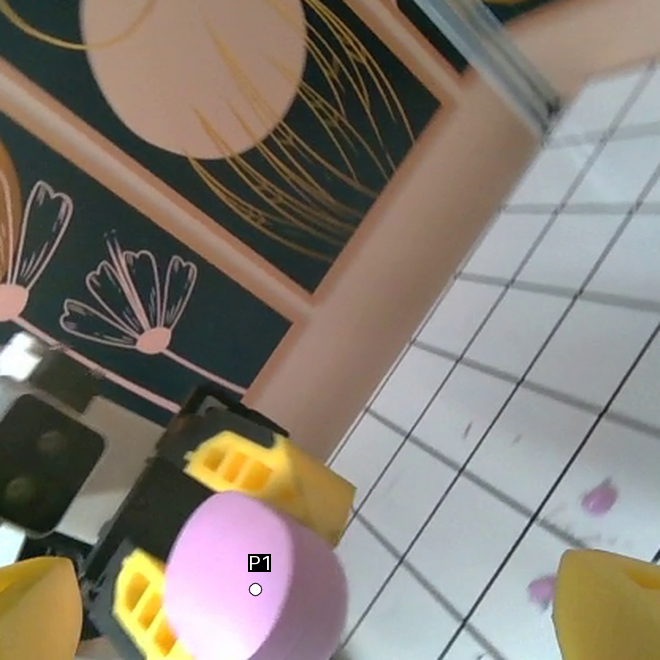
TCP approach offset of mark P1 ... 0.04 m
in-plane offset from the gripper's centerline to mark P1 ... 0.01 m left and 0.04 m down
